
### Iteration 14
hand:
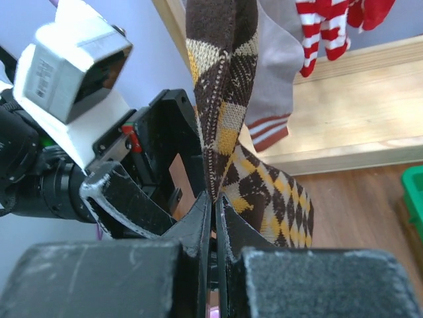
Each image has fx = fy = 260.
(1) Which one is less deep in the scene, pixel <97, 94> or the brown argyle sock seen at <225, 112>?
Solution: the brown argyle sock seen at <225, 112>
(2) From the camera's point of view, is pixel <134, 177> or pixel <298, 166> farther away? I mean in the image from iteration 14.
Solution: pixel <298, 166>

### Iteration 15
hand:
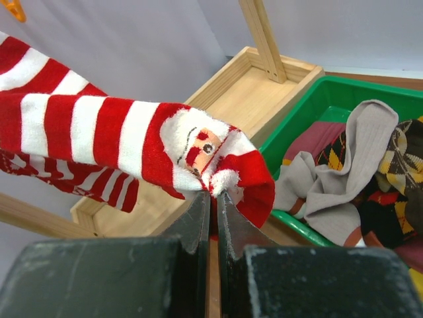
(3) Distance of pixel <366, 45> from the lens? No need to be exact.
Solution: 467mm
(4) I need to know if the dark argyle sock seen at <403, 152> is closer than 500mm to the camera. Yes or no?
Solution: yes
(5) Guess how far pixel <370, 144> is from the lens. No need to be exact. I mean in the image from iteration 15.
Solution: 294mm
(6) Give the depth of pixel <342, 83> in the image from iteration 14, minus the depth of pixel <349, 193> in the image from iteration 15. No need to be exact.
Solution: 247mm
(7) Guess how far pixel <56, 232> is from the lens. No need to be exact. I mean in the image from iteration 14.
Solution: 573mm
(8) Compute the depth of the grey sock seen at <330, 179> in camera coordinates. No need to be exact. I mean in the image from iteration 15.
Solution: 303mm
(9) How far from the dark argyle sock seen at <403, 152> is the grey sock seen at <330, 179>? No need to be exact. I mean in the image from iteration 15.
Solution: 81mm
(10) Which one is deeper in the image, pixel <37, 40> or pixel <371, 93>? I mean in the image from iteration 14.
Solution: pixel <371, 93>
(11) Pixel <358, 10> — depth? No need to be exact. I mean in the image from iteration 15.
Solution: 429mm
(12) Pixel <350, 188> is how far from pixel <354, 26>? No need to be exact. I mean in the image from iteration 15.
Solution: 326mm
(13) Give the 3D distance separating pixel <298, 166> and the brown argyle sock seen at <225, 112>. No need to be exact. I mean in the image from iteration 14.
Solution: 360mm
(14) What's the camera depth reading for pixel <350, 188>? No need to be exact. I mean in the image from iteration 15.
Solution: 296mm
